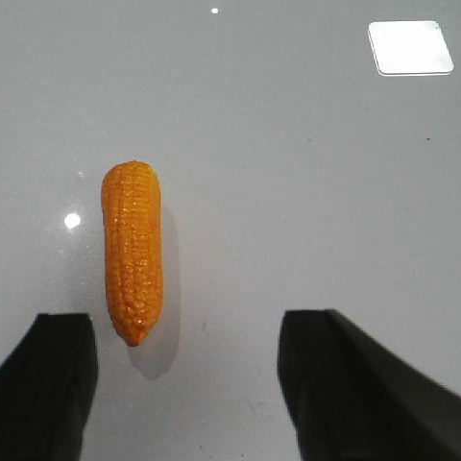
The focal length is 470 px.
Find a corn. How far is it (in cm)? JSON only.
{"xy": [131, 186], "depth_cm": 33.7}
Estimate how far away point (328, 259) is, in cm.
35.2
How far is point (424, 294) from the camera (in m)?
0.336
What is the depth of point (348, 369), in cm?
9.2
